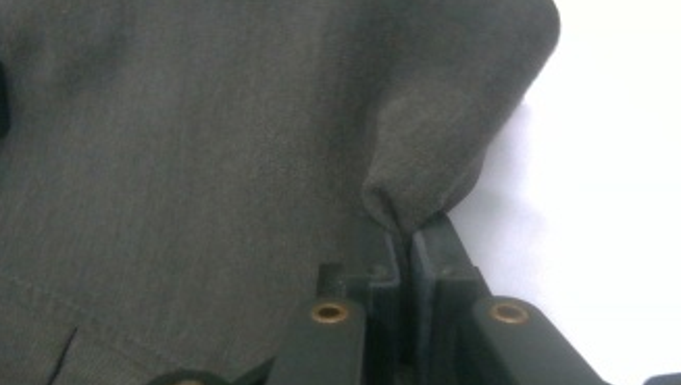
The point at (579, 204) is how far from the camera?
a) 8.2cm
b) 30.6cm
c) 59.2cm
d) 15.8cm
d
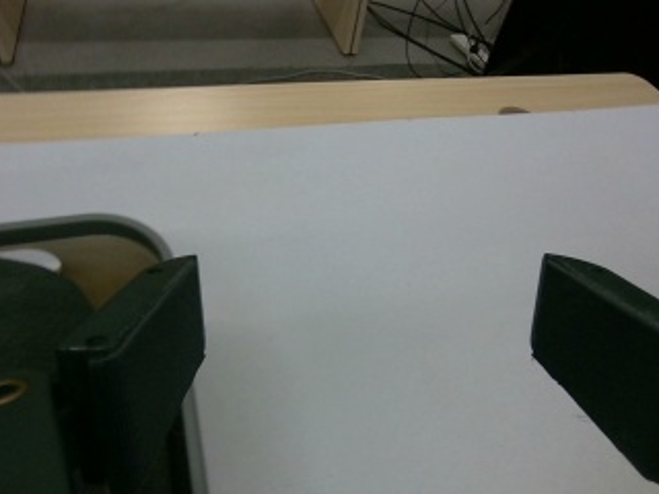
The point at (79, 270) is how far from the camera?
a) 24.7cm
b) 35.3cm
a
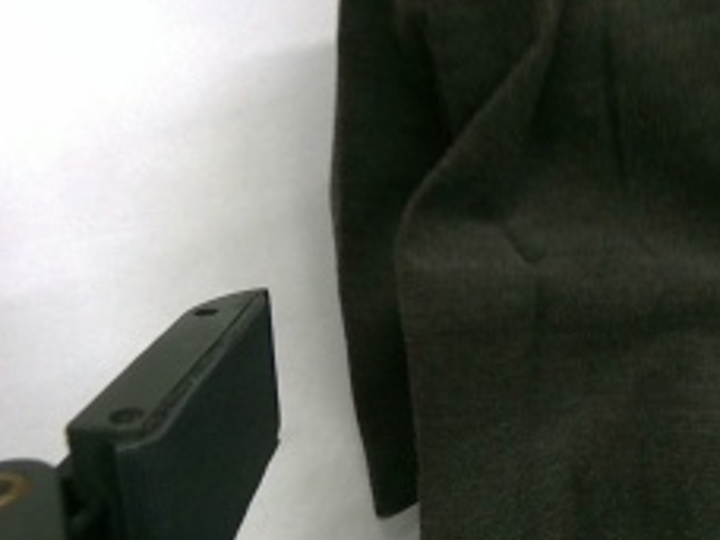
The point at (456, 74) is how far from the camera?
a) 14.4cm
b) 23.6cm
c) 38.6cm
a
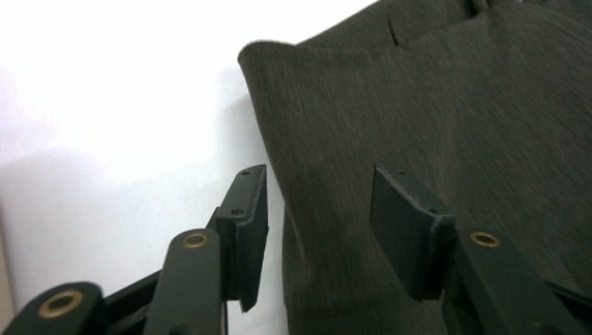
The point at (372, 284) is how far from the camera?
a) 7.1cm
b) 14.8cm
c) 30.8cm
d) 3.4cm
b
